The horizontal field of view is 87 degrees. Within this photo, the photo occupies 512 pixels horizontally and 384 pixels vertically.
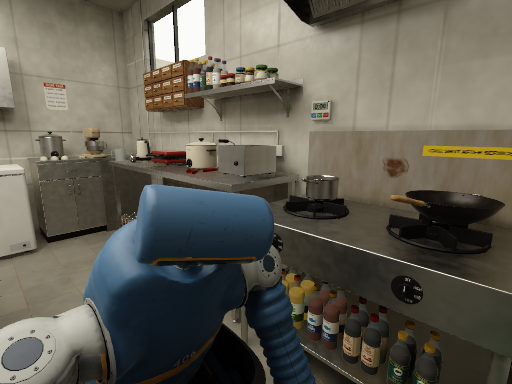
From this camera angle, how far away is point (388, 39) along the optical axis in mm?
1423

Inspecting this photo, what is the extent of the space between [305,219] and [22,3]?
379.4 cm

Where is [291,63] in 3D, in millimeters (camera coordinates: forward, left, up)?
(1856, -246, 890)

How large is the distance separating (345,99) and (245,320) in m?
1.419

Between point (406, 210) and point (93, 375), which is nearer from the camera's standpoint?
point (93, 375)

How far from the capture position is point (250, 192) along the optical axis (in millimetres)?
2318

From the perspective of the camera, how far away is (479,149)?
3.904 feet

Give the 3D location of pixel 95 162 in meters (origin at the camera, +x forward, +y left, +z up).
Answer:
(3.071, 1.839, 0.338)

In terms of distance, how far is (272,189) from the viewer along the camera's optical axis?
2.138 m

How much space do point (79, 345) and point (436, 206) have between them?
1098 mm

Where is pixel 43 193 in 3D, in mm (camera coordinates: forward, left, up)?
(2769, 2195, -15)

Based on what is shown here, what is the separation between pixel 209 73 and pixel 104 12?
245.9cm

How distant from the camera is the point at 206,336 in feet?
2.073

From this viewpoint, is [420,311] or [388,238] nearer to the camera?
[420,311]

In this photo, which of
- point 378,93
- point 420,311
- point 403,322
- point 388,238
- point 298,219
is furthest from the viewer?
point 378,93

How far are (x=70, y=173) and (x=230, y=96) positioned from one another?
199.6cm

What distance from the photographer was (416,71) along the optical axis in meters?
1.356

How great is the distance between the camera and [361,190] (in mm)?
1586

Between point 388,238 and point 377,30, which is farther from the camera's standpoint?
point 377,30

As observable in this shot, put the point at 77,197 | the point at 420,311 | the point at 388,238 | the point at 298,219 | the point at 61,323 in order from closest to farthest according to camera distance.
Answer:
the point at 61,323 < the point at 420,311 < the point at 388,238 < the point at 298,219 < the point at 77,197

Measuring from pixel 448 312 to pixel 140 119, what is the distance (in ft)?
12.362

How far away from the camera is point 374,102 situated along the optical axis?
1.515 m

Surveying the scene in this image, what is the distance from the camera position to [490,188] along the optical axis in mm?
1183
